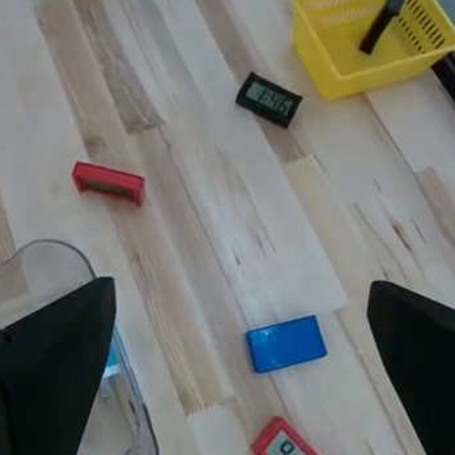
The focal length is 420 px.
[request] my fingertips and the blue block, less than 0.18 meters apart?
a. No
b. Yes
[reply] a.
